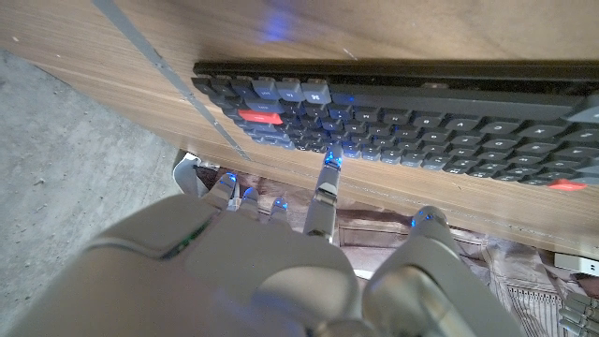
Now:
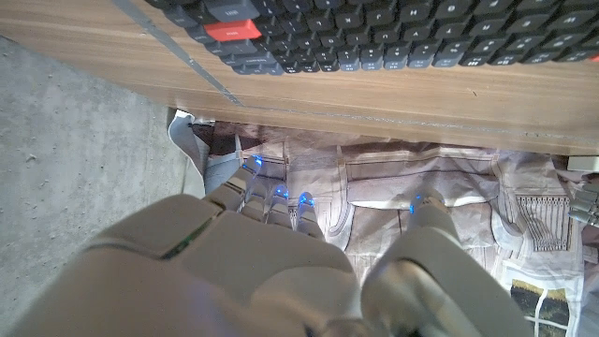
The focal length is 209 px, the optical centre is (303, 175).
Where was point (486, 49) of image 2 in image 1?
[463, 164]
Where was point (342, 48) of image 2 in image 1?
[347, 142]
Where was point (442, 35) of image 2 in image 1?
[427, 150]
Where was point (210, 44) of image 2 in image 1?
[238, 120]
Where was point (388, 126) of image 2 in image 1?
[383, 199]
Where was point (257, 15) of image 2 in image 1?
[283, 112]
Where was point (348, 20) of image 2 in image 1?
[354, 128]
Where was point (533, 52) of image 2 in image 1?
[500, 173]
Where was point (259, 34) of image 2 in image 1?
[281, 122]
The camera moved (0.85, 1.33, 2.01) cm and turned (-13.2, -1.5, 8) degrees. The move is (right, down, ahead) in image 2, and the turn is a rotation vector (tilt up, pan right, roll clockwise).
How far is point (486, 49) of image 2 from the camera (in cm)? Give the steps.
Match in image 1: (463, 164)
Lens distortion: small, but non-square pixels can throw off triangulation
Depth ≈ 14.3 cm
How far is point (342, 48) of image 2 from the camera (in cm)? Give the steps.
Match in image 1: (347, 142)
Lens distortion: small, but non-square pixels can throw off triangulation
Depth ≈ 16.1 cm
